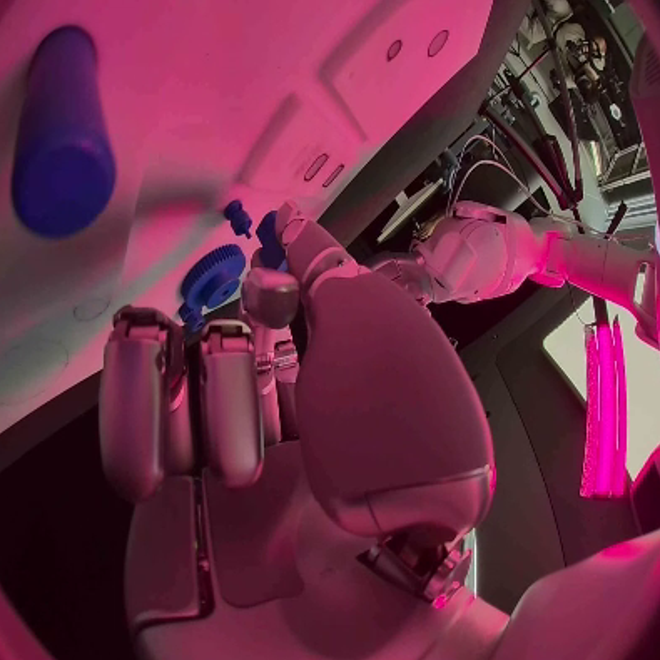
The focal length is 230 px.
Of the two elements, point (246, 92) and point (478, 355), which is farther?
point (478, 355)

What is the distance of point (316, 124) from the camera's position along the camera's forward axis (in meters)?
0.112

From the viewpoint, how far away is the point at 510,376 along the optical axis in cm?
182.5

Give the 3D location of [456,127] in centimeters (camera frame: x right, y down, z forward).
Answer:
(29.1, -35.2, 37.5)

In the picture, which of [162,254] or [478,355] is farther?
[478,355]

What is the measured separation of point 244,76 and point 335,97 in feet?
0.208

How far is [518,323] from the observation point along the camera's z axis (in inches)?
87.47

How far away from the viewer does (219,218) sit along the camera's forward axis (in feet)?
0.417

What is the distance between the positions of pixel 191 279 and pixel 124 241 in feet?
0.236

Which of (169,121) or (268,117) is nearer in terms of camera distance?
(169,121)

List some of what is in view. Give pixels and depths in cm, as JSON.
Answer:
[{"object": "blue gear", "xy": [214, 273], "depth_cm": 15.6}]

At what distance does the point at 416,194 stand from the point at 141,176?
5.299 feet

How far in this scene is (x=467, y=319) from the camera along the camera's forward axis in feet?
8.719

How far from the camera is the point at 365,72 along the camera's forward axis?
93mm

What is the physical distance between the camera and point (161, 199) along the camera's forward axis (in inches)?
3.05

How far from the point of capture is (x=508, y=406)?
5.317ft

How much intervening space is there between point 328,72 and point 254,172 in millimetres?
60

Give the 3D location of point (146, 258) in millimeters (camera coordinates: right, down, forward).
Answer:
(-103, -31, 97)
